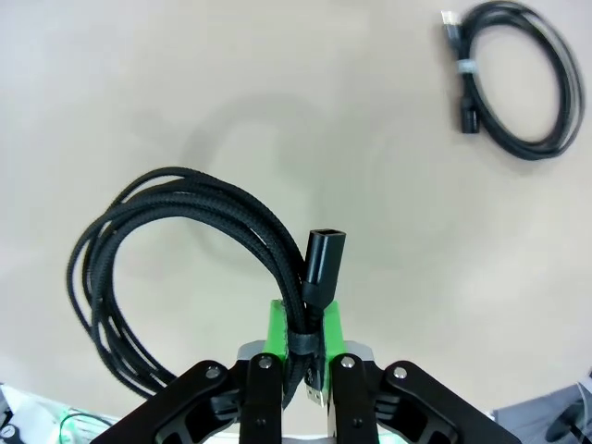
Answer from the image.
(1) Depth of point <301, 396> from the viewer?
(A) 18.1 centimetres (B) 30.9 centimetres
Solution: B
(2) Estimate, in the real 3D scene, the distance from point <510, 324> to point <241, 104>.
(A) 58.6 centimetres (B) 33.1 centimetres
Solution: B
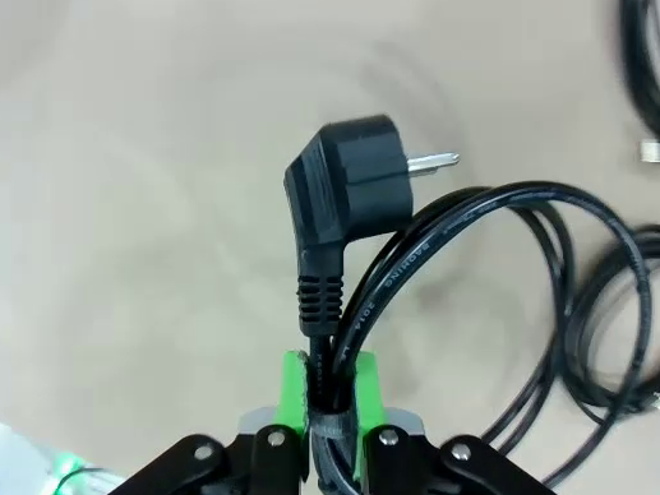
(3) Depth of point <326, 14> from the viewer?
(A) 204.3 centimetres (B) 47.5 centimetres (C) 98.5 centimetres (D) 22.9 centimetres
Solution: D
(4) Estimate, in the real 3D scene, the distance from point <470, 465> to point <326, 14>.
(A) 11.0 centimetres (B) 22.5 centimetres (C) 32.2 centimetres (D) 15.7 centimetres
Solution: B
